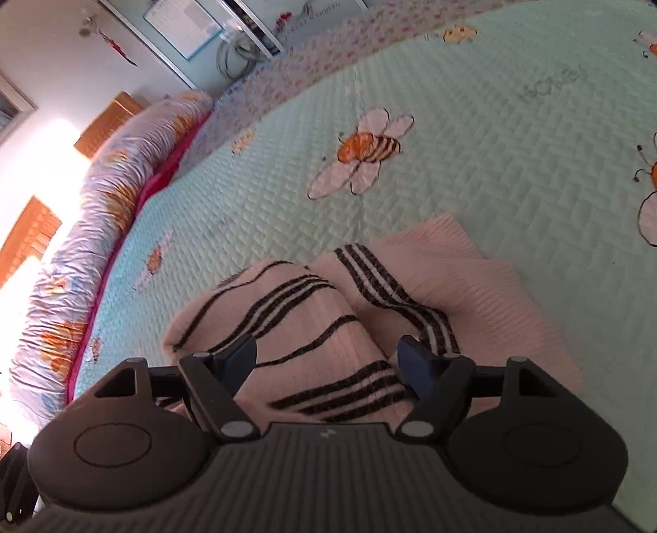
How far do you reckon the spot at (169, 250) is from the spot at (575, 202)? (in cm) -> 70.5 centimetres
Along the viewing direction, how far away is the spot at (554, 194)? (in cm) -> 19.8 centimetres
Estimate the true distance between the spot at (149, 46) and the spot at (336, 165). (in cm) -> 242.6 centimetres
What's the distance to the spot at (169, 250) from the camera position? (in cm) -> 61.7 centimetres
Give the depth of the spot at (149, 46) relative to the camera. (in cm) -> 159.0 centimetres
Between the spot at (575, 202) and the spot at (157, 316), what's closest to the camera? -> the spot at (575, 202)
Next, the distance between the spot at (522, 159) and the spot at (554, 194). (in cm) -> 5.3 centimetres
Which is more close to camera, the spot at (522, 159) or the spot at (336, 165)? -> the spot at (522, 159)
